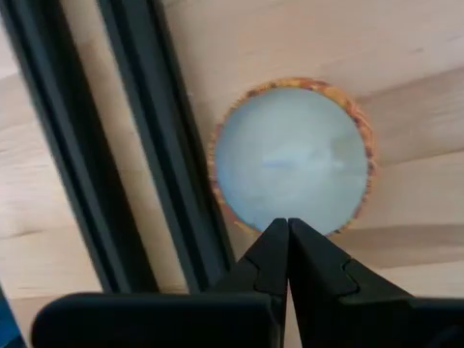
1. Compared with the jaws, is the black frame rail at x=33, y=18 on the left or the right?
Left
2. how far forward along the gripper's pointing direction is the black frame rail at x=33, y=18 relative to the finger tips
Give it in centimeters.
8 cm
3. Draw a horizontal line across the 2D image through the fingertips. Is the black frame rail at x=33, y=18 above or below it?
Above
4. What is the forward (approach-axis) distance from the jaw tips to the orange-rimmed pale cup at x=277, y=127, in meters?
0.03 m
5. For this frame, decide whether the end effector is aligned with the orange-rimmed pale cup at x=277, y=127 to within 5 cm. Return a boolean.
True
